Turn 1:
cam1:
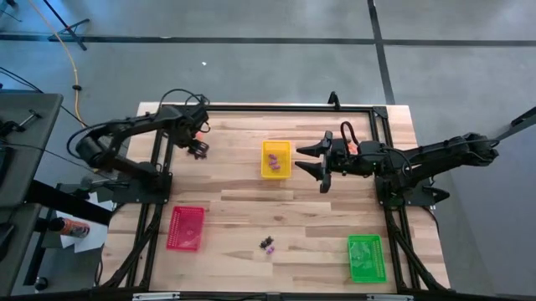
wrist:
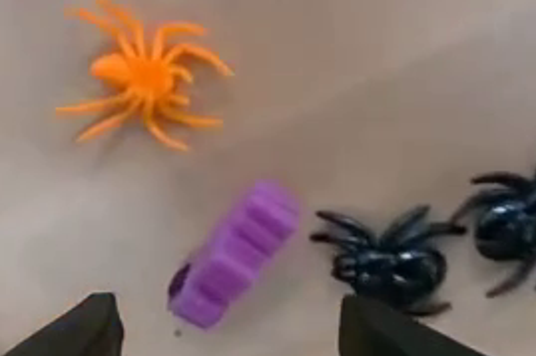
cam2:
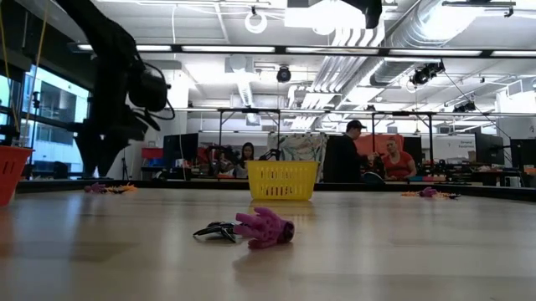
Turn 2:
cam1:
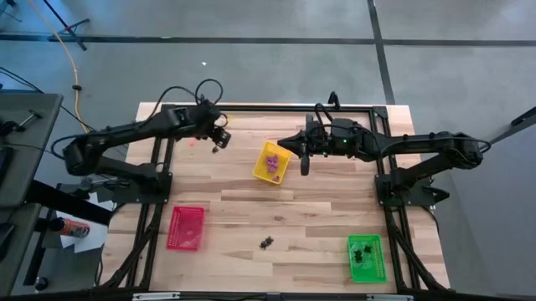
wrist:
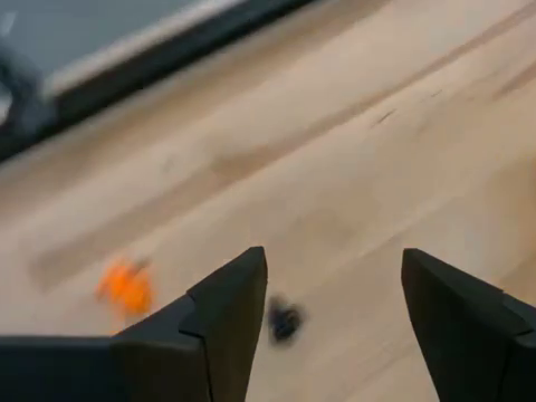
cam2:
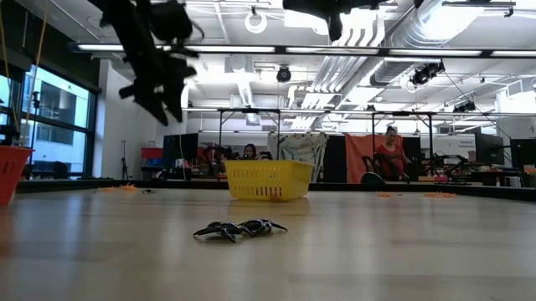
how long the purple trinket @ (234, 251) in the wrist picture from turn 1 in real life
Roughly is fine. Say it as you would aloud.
Thirty-five millimetres.
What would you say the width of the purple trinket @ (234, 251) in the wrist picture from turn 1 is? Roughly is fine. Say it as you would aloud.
Thirteen millimetres.
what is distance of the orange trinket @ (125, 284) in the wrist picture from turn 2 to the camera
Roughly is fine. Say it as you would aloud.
Two hundred thirty-five millimetres.
